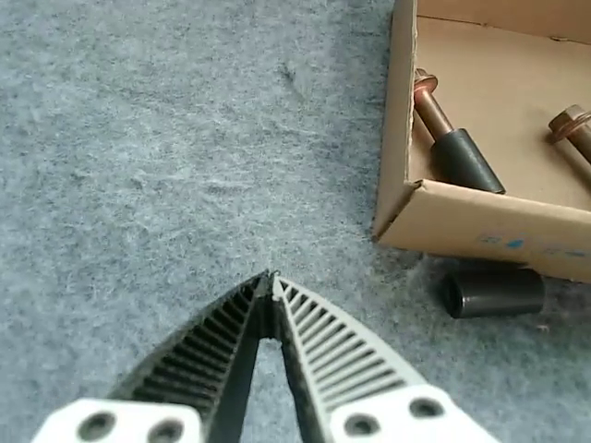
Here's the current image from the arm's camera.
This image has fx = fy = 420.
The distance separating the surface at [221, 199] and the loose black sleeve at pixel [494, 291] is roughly 0.12 m.
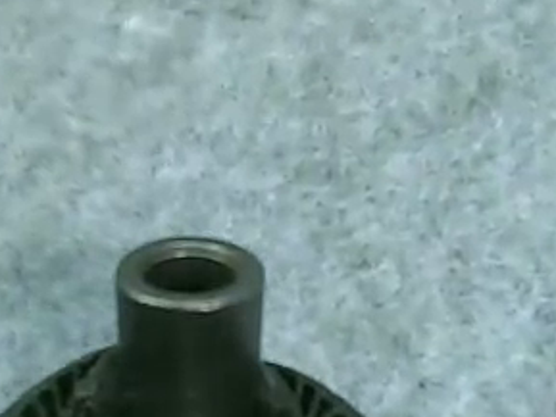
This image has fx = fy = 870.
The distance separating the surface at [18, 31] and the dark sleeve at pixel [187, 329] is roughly 0.09 m.
